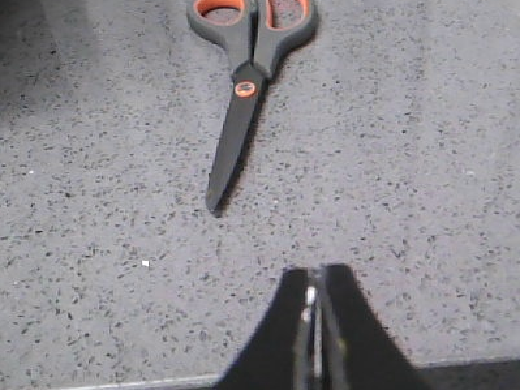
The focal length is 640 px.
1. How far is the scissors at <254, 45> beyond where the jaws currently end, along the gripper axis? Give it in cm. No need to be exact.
~27 cm
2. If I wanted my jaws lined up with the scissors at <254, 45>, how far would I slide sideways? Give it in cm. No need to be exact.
3 cm left
